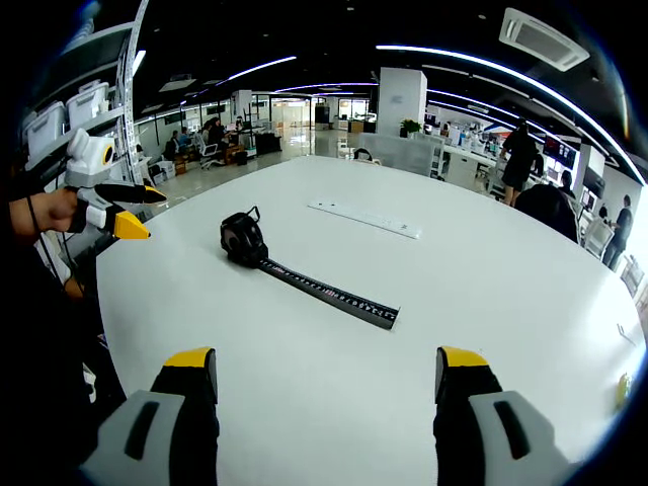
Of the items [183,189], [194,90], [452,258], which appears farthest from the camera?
[194,90]

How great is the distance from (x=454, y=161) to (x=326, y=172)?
2.522 m

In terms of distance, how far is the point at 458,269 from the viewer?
362 mm

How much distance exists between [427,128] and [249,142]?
436.5cm

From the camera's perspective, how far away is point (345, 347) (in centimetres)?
24.3

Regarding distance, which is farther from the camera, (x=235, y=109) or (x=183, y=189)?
(x=235, y=109)

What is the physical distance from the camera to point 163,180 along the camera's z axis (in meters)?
3.447

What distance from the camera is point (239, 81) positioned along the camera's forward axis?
4308 mm

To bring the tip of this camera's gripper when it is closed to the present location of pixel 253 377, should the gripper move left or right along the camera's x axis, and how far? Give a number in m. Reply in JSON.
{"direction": "left", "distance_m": 0.090}

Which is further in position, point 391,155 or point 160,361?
point 391,155

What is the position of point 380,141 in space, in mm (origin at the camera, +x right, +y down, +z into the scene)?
(287, -593, 1043)

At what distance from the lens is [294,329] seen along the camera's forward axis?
26.4 cm

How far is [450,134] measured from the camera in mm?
3844

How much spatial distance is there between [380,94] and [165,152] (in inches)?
227.33

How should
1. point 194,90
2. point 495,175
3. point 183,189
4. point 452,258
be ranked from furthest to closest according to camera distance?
point 194,90 > point 183,189 > point 495,175 > point 452,258

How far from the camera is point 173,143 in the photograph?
405.0 centimetres

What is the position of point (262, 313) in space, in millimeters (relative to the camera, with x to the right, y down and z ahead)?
(-92, 90, 283)

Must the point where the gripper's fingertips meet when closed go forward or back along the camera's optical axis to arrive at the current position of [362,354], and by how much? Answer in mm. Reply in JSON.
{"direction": "forward", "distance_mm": 109}

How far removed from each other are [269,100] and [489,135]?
20.397 ft

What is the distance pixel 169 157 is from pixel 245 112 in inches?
95.18

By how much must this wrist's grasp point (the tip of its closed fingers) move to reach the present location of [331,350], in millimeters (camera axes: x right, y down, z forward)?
(1, 62, 115)

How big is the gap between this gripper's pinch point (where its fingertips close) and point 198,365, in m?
0.081

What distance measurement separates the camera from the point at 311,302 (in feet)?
0.996

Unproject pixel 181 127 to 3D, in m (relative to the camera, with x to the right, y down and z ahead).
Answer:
(-4.073, -3.414, 4.202)

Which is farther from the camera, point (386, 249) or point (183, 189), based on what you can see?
point (183, 189)

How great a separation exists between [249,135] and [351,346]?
534.5 cm

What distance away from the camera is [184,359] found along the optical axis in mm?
79
